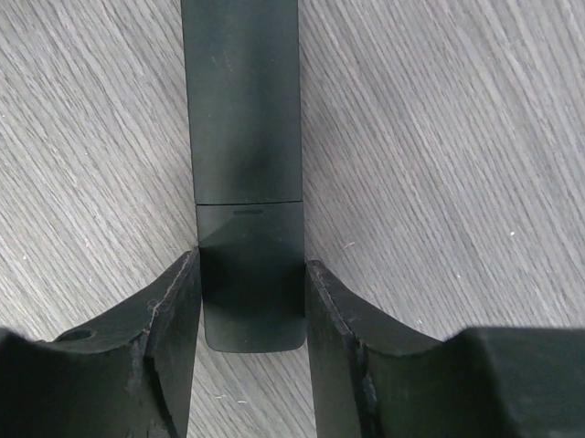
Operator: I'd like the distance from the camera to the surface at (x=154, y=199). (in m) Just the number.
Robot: 0.145
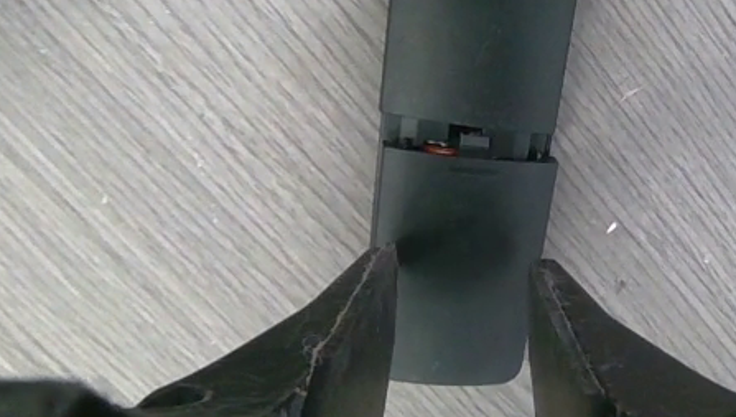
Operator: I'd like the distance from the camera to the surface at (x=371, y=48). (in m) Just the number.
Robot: 0.159
